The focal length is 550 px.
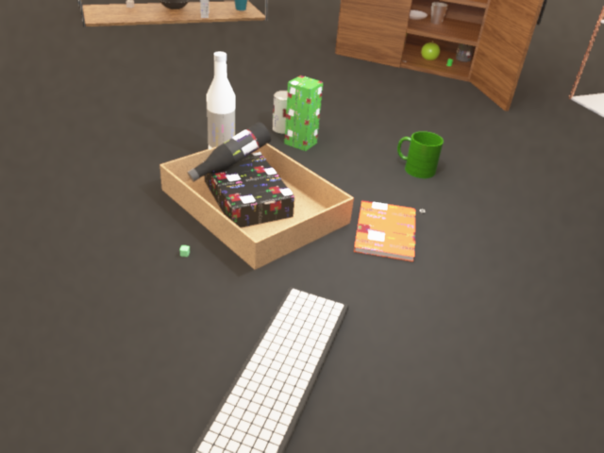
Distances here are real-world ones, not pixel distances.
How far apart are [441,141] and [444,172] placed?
104mm

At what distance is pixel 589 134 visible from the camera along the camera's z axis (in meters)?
1.910

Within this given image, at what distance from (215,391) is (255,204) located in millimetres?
490

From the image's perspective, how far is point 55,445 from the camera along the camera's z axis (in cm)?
83.8

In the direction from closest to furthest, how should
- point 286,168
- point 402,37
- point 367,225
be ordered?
point 367,225, point 286,168, point 402,37

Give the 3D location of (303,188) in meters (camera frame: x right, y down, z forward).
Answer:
(0.004, -0.102, 1.462)

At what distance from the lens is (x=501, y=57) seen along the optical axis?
2.015m

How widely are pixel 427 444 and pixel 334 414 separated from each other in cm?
15.6

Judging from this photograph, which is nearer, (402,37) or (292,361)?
(292,361)

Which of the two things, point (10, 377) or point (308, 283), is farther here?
point (308, 283)

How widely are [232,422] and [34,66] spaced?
1.735 m

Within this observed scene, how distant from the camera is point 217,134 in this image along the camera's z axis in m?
1.522

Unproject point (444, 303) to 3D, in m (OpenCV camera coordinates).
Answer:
(0.304, 0.163, 1.159)

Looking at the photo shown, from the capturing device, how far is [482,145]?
1.778m

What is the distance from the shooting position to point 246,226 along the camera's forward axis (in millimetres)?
1323

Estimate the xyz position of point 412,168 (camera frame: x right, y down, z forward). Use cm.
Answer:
(32.0, -16.7, 157.3)

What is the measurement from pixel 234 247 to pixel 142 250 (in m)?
0.207

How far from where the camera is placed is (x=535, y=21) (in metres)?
1.830

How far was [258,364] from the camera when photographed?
971mm

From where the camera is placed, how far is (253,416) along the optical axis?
0.885m

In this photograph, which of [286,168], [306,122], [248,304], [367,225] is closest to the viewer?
[248,304]

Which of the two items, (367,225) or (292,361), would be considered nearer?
(292,361)

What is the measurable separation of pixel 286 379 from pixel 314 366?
58 mm
